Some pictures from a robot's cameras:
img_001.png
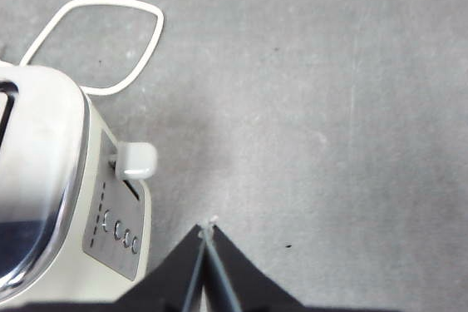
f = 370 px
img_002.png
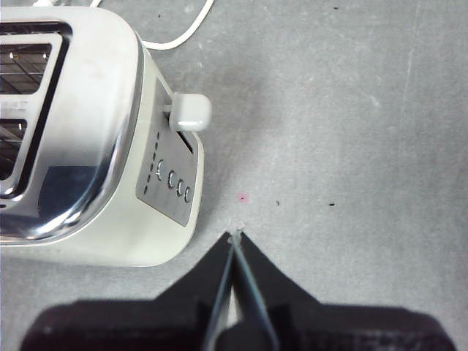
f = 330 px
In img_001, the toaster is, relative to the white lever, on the left.
